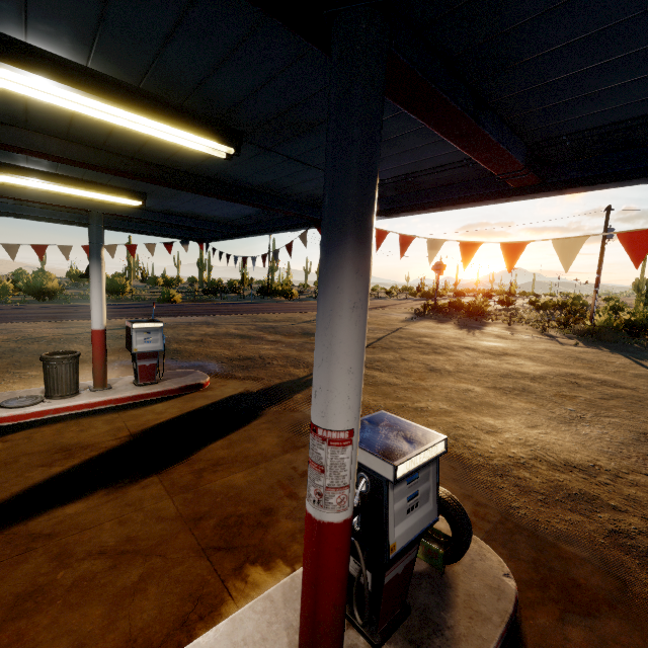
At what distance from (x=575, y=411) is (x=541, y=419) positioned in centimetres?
140

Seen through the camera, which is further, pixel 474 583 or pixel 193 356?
pixel 193 356

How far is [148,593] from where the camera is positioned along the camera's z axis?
9.56 feet

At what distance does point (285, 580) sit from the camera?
290cm

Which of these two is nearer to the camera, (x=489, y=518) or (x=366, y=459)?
(x=366, y=459)

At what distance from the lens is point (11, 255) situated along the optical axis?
7699mm

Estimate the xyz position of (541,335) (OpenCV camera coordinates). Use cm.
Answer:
(1372, 74, 2047)

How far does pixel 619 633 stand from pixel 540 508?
168 cm

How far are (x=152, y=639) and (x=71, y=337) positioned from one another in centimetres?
1277

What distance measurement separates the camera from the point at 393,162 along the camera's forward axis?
3.78m

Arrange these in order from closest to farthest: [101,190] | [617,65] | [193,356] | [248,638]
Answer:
[617,65] < [248,638] < [101,190] < [193,356]

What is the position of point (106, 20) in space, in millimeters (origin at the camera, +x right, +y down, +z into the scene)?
(-1272, -1776, 1897)

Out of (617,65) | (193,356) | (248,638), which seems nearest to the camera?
(617,65)

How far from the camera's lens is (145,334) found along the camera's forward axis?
24.9ft

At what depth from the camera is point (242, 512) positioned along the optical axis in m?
4.00

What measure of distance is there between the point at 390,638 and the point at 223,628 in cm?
128

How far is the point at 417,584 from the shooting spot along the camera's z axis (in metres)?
2.94

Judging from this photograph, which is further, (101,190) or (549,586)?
(101,190)

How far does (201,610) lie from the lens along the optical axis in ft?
9.18

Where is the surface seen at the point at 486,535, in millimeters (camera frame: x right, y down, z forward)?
(1937, 2516, 3861)

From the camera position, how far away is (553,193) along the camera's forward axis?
3.64 meters

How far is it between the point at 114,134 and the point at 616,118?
4671 millimetres

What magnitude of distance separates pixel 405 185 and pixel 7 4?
4.05 m
